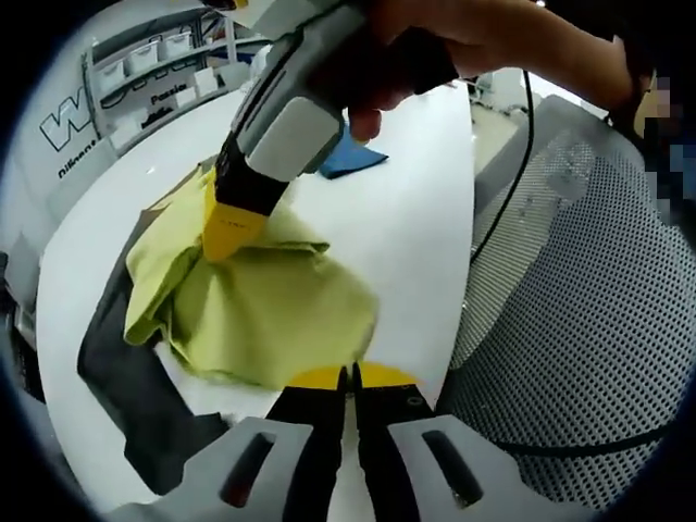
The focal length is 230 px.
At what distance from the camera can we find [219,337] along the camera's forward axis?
0.114m

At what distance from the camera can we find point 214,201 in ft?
0.257

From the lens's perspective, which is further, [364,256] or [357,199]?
[357,199]

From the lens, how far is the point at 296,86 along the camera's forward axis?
0.053 metres

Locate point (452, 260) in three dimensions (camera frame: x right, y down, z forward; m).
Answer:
(0.080, 0.000, 0.173)

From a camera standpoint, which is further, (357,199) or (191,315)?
(357,199)

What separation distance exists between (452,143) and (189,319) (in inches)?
16.21

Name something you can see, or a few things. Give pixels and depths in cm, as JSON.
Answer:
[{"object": "yellow garment", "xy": [261, 305], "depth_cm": 13.6}]

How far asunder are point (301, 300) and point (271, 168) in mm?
94

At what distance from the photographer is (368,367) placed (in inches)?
3.94

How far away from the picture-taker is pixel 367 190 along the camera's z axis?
0.226 metres

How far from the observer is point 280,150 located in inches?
2.62

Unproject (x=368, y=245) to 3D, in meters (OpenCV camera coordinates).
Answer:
(0.012, -0.012, 0.181)

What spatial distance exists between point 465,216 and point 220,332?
0.226 m

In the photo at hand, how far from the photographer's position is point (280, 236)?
13.8cm

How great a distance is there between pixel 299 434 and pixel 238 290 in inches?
4.03

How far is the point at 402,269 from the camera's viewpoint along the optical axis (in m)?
0.167

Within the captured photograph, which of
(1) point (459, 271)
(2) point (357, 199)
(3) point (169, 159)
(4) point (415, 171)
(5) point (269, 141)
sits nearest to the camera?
(5) point (269, 141)
